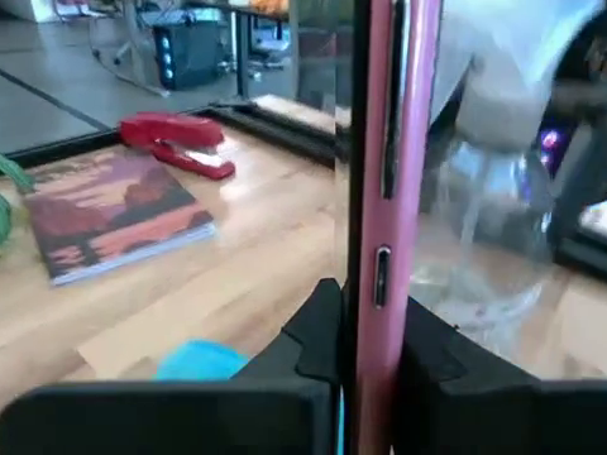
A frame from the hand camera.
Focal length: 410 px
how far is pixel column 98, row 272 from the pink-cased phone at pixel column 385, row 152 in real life About 37 cm.
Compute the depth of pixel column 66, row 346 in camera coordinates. About 30 cm.
